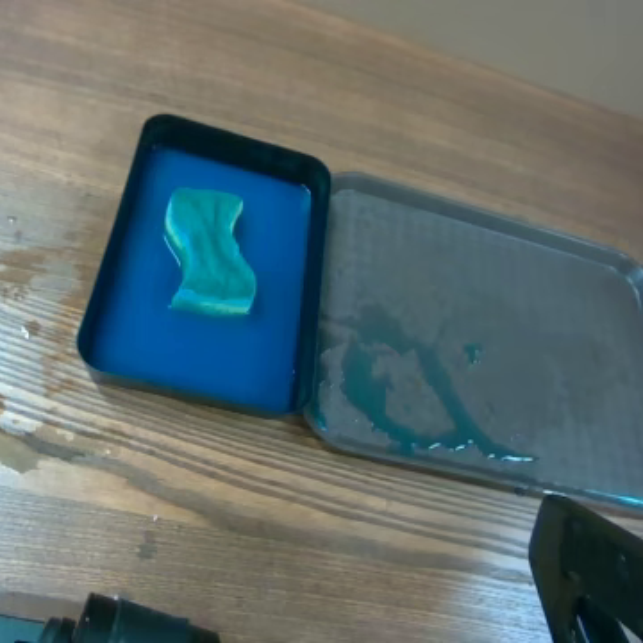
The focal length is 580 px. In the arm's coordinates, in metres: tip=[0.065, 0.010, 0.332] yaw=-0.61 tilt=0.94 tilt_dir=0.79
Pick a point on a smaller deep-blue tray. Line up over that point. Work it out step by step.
Smaller deep-blue tray: at (236, 363)
Where the gripper would land: (123, 592)
Error right in the image ≈ 0.077 m
Error up in the image ≈ 0.178 m
Image right, in the arm's axes = (cos(yaw), sin(yaw)) = (cos(-0.61), sin(-0.61)) = (0.820, -0.573)
Image up, in the arm's axes = (-sin(yaw), cos(yaw)) = (0.573, 0.820)
Move = error right × image right + error up × image up = 0.077 × (0.820, -0.573) + 0.178 × (0.573, 0.820) = (0.165, 0.102) m
Target = tip + move = (0.065, 0.010) + (0.165, 0.102) = (0.230, 0.112) m
Length of the move = √(0.165² + 0.102²) = 0.194 m
Lined up already (within 0.02 m)? 0.194 ≥ 0.02, so no
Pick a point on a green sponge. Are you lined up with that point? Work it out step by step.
Green sponge: at (217, 286)
Where the gripper would land: (123, 592)
Error right in the image ≈ 0.053 m
Error up in the image ≈ 0.233 m
Image right, in the arm's axes = (cos(yaw), sin(yaw)) = (cos(-0.61), sin(-0.61)) = (0.820, -0.573)
Image up, in the arm's axes = (-sin(yaw), cos(yaw)) = (0.573, 0.820)
Move = error right × image right + error up × image up = 0.053 × (0.820, -0.573) + 0.233 × (0.573, 0.820) = (0.177, 0.161) m
Target = tip + move = (0.065, 0.010) + (0.177, 0.161) = (0.242, 0.171) m
Length of the move = √(0.177² + 0.161²) = 0.239 m
Lined up (within 0.02 m)? 0.239 ≥ 0.02, so no
